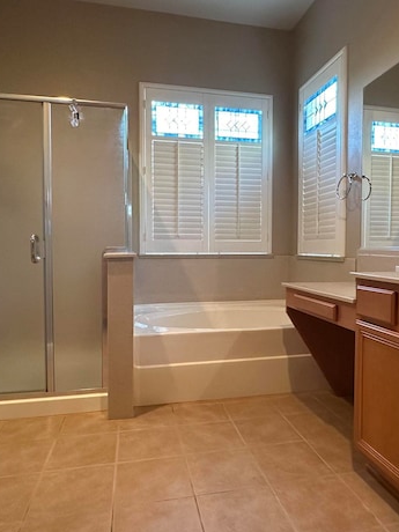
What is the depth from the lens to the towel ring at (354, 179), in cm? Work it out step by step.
Edges: (335, 187), (372, 187)
Real size across the view ≈ 25.5 cm
Apparent size = 372 - 335 = 37 px
Focal length ≈ 360 px
Depth = focal length · real size / apparent size = 360 · 25.5 / 37 = 248.1 cm
